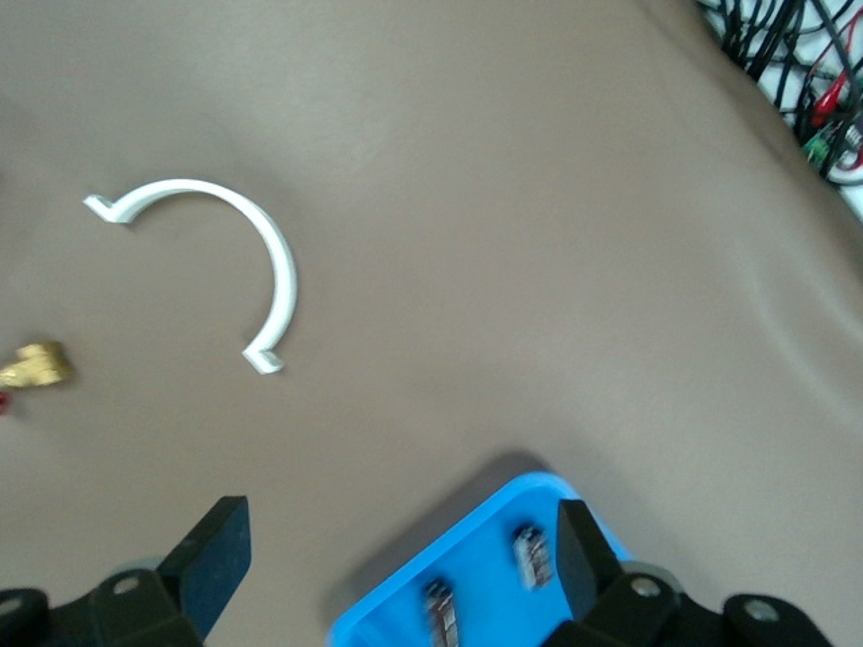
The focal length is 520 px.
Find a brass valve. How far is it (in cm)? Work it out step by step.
Location: (34, 364)
Edges: (33, 343), (37, 386)
Apparent size = √((37 - 33)² + (386 - 343)²) = 43 px
True size ≈ 3.6 cm
Distance from the camera = focal length · true size / apparent size = 520 · 3.6 / 43 = 43.5 cm
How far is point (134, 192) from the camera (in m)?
0.41
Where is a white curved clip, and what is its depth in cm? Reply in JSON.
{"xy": [281, 258], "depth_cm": 42.1}
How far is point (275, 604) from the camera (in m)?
0.49
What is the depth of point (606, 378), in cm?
46.5
